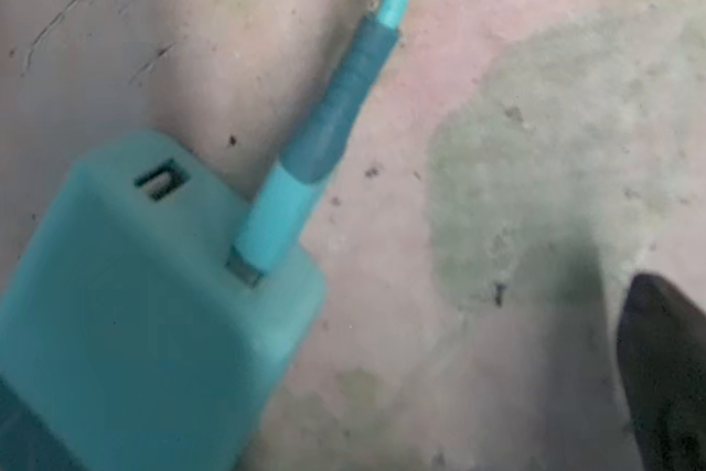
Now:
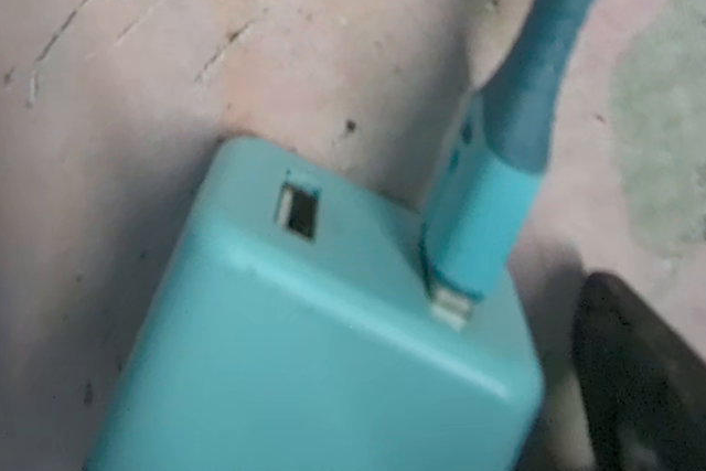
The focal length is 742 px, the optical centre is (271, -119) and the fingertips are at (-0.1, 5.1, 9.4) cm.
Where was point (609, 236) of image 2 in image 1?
[415, 279]
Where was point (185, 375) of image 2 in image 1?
[50, 275]
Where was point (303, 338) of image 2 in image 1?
[132, 269]
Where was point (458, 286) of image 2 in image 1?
[245, 259]
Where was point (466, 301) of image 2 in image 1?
[252, 274]
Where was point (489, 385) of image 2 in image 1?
[251, 339]
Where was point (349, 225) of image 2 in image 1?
[195, 203]
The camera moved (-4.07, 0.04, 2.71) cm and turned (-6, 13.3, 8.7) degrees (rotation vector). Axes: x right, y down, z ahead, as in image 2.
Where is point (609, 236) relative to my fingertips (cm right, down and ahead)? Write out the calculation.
In image 1: (415, 279)
Lens distortion: small
Corrected for the turn = (415, 279) rotated by (6, -13.3, -8.7) degrees = (287, 164)
Disparity in x = 287 - 609 = -322 px
Pixels from centre = 287 - 271 = 16 px
Depth = (focal length × move right - pixels from centre × move ahead) / disparity = (742 × (-4.07) - 16 × 2.71) / (-322) = (-3019.94 - 43.36) / (-322) = -3063.3 / (-322) = 9.5 cm
Right of the camera ≈ 4.4 cm
Down from the camera ≈ 4.2 cm
From the fingertips = (right, down, depth) - fingertips = (4.4, 4.2, 9.5) - (-0.1, 5.1, 9.4) = (4.5, -0.9, 0.1) cm
Between the fingers? maybe
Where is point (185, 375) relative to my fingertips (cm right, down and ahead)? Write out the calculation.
In image 1: (50, 275)
Lens distortion: small
Corrected for the turn = (50, 275) rotated by (6, -13.3, -8.7) degrees = (-75, 253)
Disparity in x = -75 - 185 = -260 px
Pixels from centre = -75 - 271 = -346 px
Depth = (focal length × move right - pixels from centre × move ahead) / disparity = (742 × (-4.07) - (-346) × 2.71) / (-260) = (-3019.94 - (-937.66)) / (-260) = -2082.28 / (-260) = 8.0 cm
Right of the camera ≈ -0.9 cm
Down from the camera ≈ 4.9 cm
From the fingertips = (right, down, depth) - fingertips = (-0.9, 4.9, 8.0) - (-0.1, 5.1, 9.4) = (-0.8, -0.2, -1.4) cm
Between the fingers? yes
